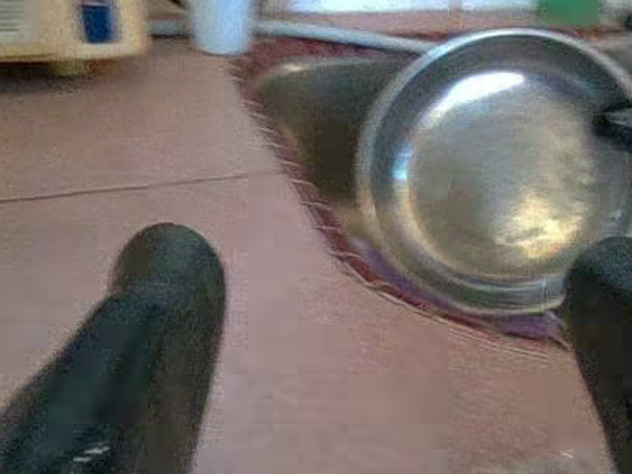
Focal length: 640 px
**Question:** What's the length of the vector from the surface at (x=415, y=392) to the surface at (x=536, y=94) in cm?
**Answer:** 21.7 centimetres

**Question:** When you look at this picture and think about how far things are from the camera, which would you say is nearer, the surface at (x=67, y=195) or the surface at (x=493, y=424)?
**Answer:** the surface at (x=493, y=424)

**Question:** Determine the distance from the surface at (x=67, y=195) to the surface at (x=493, y=424). I need it in cm.
**Answer:** 18.6 centimetres

**Question:** depth of the surface at (x=415, y=392)
I need it in cm.
**Answer:** 18.2 centimetres

**Question:** Measure the surface at (x=198, y=278) to the surface at (x=600, y=298), straight line. I need it in cm.
**Answer:** 5.9 centimetres

